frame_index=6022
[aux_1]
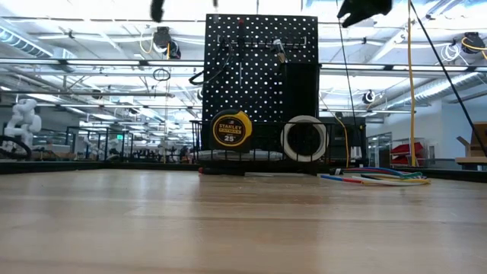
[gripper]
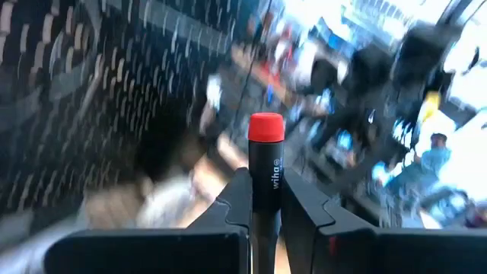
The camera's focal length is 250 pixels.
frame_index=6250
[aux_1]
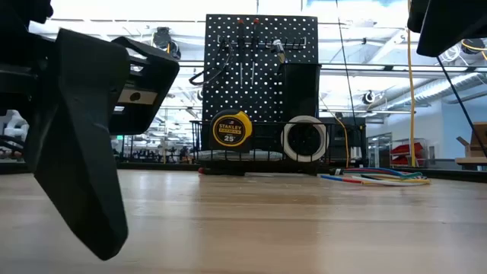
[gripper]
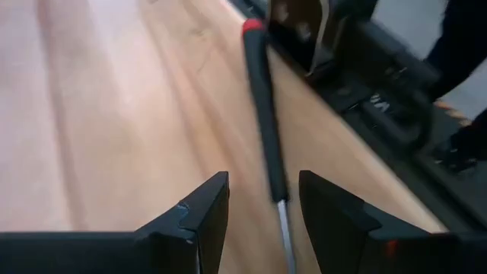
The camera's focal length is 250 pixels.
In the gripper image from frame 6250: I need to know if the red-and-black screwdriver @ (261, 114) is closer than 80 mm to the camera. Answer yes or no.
No.
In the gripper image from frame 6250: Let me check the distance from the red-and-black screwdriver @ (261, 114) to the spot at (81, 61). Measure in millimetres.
Roughly 140 mm.
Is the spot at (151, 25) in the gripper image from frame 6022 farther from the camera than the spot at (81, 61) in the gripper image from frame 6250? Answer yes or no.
Yes.
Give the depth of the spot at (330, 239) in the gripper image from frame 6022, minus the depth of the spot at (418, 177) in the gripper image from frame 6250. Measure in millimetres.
-46 mm.
